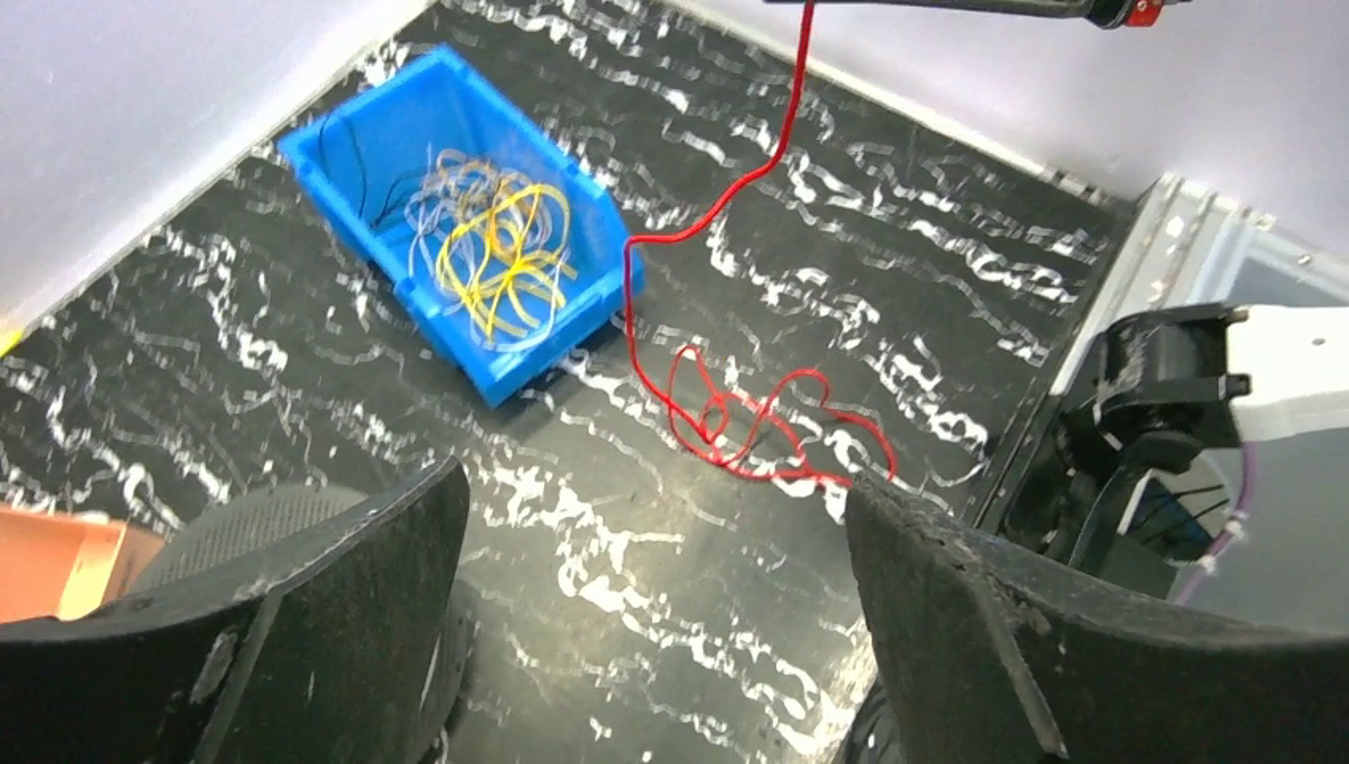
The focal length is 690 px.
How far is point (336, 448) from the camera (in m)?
0.524
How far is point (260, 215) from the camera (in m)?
0.617
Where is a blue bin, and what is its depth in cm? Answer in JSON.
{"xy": [433, 110], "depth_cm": 56.2}
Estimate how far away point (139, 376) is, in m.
0.551
